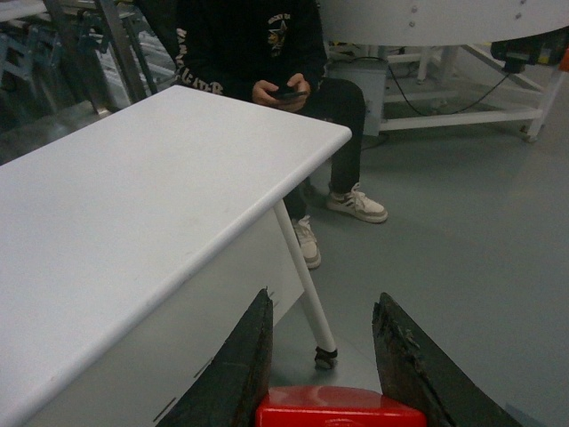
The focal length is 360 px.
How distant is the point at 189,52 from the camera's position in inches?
45.11

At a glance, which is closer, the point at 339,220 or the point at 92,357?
the point at 92,357

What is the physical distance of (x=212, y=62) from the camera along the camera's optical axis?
1.173 meters

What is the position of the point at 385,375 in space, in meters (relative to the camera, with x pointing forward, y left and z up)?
(0.089, -0.024, -0.039)

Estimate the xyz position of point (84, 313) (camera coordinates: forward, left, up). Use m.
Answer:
(0.379, 0.220, -0.098)

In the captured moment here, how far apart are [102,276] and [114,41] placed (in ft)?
2.891

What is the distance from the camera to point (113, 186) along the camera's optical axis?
1.832 feet

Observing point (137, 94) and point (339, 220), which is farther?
point (339, 220)

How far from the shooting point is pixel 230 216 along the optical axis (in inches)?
18.46

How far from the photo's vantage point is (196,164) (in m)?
0.579

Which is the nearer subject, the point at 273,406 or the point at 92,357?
the point at 273,406

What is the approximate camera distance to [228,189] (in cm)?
51.4

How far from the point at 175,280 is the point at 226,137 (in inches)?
12.57

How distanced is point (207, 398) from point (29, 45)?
1.799 m

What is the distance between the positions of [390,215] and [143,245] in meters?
1.273

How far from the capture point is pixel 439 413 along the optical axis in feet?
0.209

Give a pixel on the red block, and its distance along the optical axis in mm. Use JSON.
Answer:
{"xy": [338, 410], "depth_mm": 68}

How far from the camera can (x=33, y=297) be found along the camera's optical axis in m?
0.404
